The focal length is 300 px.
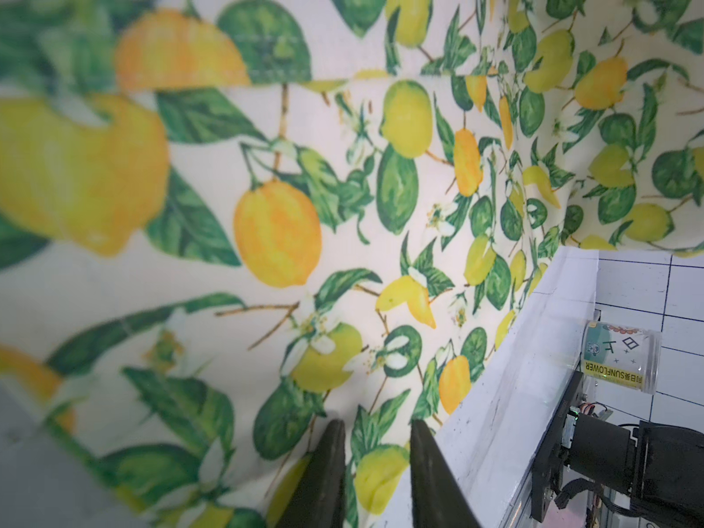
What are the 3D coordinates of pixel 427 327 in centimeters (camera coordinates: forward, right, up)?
(12.4, 3.3, -2.5)

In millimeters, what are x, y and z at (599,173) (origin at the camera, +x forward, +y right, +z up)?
(159, 139, 48)

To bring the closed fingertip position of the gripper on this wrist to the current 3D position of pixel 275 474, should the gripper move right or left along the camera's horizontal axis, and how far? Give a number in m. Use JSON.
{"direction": "left", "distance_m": 0.026}

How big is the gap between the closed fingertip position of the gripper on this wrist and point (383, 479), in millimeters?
34

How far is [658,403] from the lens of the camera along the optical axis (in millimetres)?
500

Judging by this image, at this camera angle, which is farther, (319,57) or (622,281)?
(622,281)

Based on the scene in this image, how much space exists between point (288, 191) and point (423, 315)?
0.075 metres

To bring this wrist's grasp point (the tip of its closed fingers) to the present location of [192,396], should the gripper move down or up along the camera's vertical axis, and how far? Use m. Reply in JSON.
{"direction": "up", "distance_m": 0.024}

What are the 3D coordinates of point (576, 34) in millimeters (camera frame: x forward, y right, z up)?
(139, 110, 105)

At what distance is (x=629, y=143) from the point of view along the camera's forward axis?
0.475 feet

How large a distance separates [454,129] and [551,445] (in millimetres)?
334

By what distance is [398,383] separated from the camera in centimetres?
11.6

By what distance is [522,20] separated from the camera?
139mm

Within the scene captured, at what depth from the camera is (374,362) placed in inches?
4.14

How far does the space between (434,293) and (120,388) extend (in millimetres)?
102

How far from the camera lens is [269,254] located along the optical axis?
73 mm

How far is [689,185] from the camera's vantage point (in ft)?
0.436

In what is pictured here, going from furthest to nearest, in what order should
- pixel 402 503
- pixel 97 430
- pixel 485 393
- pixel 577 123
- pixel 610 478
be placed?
1. pixel 610 478
2. pixel 485 393
3. pixel 577 123
4. pixel 402 503
5. pixel 97 430

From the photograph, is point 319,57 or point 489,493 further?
point 489,493

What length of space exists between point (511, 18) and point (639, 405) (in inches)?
27.58

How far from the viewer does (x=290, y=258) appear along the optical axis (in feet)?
0.252

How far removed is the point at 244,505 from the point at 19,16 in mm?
98

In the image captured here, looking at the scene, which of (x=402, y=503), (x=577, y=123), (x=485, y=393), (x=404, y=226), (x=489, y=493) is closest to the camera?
(x=404, y=226)

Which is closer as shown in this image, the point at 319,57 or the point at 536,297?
the point at 319,57

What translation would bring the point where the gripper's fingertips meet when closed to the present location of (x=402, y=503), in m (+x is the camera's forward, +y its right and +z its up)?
(0.031, 0.017, -0.044)

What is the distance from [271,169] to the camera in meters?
0.068

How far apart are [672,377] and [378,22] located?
710 mm
